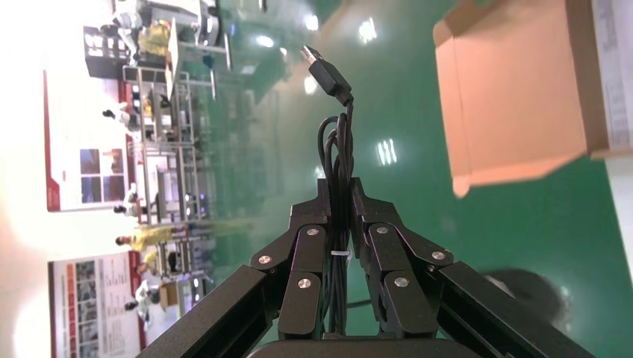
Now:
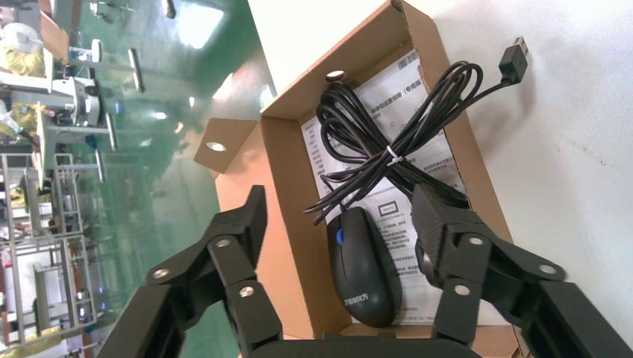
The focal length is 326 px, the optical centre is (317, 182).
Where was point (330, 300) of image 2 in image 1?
[594, 131]
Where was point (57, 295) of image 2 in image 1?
[170, 195]
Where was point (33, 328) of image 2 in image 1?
[155, 216]
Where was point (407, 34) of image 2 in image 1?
out of view
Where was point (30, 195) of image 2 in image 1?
[156, 107]
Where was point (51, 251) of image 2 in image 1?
[168, 157]
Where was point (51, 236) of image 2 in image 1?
[169, 144]
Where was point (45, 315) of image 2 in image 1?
[163, 207]
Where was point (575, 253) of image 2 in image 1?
out of view
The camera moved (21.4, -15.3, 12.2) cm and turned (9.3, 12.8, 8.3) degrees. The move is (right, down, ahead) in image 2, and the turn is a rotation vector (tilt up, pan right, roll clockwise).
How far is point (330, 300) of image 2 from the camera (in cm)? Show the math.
Match in image 1: (594, 131)
Lens distortion: small
Without the rotation = (594, 131) rotated by (-9.3, -12.8, -8.3) degrees = (479, 159)
Parallax in x = 479 - 330 = 149 px
Pixels from centre = 479 - 317 = 162 px
Depth = (focal length * move right - pixels from centre * move ahead) / parallax = (326 * 21.4 - 162 * 12.2) / 149 = (6976.4 - 1976.4) / 149 = 5000 / 149 = 33.6 cm
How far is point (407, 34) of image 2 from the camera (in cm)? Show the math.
Match in image 1: out of view, so can't triangulate
Depth by eye ~ 26.4 cm
